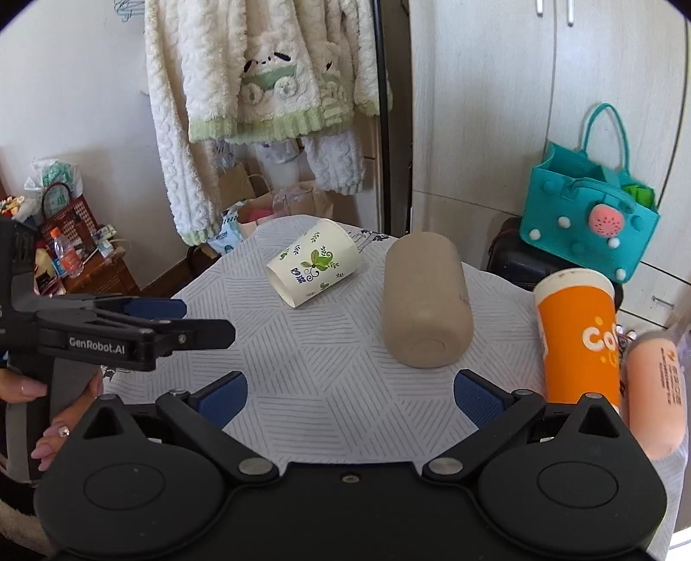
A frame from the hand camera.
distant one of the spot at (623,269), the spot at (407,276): spot at (623,269)
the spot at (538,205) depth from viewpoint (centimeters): 56.0
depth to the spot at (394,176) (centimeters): 113.4
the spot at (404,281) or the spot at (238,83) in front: spot at (404,281)
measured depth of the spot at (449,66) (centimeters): 59.6
